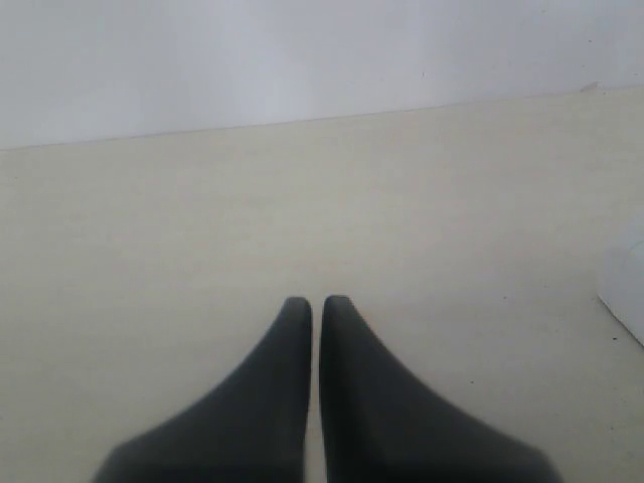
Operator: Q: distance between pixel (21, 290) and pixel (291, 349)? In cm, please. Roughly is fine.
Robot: 42 cm
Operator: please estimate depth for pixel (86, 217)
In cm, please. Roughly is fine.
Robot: 51 cm
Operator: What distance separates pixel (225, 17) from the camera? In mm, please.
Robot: 567 mm
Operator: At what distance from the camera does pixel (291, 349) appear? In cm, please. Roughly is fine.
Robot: 9 cm
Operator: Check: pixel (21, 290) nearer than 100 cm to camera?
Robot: Yep
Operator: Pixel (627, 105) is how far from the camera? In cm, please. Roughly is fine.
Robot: 58 cm
